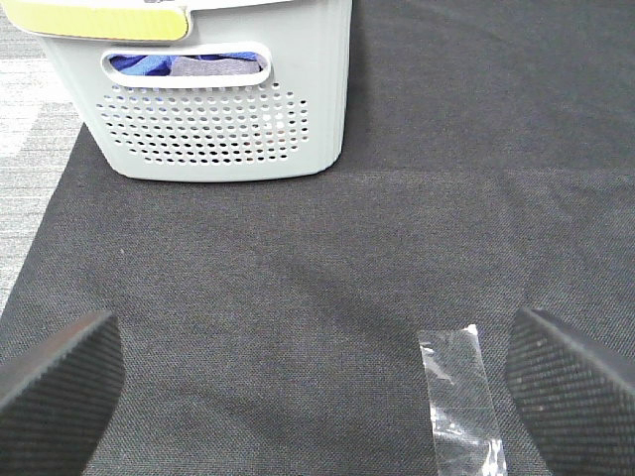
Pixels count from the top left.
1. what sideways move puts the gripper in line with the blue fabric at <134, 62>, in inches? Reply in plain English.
Centering the tool tip on the blue fabric at <134, 62> calls for a sideways translation of 5.2 in left.
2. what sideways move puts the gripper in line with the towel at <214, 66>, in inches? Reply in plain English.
Centering the tool tip on the towel at <214, 66> calls for a sideways translation of 2.9 in left.
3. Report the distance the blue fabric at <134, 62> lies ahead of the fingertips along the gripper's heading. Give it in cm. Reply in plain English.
In the gripper's forward direction, the gap from the tips to the blue fabric at <134, 62> measures 28.6 cm.
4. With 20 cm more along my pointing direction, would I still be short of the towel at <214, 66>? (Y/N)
Y.
